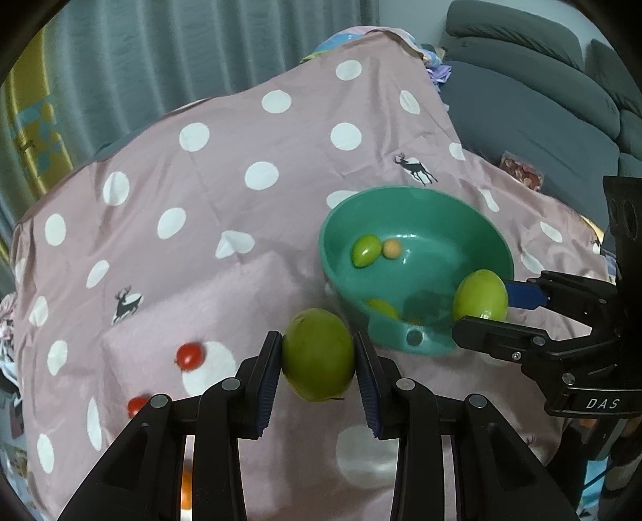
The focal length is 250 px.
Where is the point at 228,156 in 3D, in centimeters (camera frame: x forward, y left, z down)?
(44.6, 18.7, -24.4)

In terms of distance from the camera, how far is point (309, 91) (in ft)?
1.513

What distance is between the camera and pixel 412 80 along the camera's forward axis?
0.434 m

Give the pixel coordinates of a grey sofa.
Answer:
(542, 100)

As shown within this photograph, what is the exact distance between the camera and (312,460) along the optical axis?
0.169m

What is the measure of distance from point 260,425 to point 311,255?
0.267m

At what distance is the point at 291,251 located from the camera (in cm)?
32.5

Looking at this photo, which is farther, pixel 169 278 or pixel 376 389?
pixel 169 278

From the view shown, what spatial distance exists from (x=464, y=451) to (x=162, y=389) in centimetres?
28.9

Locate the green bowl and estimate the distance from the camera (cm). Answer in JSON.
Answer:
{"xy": [474, 213], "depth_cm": 25.1}

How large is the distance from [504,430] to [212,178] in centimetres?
53.1

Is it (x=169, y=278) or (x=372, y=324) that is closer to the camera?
(x=372, y=324)

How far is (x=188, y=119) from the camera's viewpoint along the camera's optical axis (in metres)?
0.406

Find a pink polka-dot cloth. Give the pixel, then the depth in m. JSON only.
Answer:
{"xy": [249, 132], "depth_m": 0.453}

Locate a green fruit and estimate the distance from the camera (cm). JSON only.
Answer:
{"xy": [318, 355], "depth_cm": 9.9}

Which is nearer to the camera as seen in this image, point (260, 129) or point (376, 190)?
point (376, 190)

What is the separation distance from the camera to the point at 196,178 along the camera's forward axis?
0.429 metres

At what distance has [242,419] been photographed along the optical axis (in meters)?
0.066

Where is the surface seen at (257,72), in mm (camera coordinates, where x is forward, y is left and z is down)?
(734, 249, -820)

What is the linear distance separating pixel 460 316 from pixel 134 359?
1.114 feet

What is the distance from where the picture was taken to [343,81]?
0.454 metres
